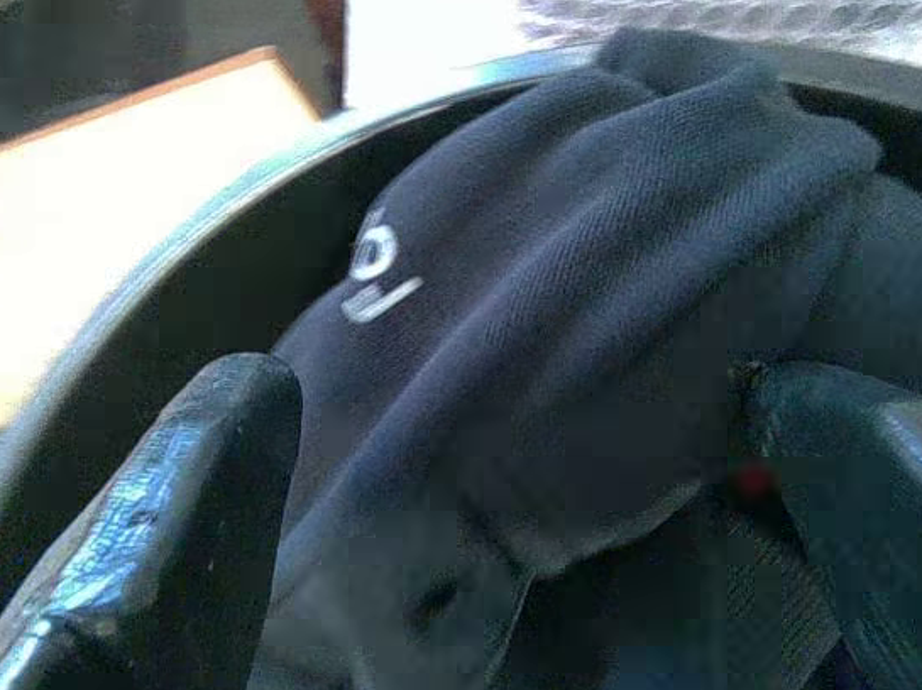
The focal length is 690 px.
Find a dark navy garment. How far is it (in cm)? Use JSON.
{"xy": [518, 364], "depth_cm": 10.0}
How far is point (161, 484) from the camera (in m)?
0.065
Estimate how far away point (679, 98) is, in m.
0.104
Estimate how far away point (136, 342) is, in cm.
16.2
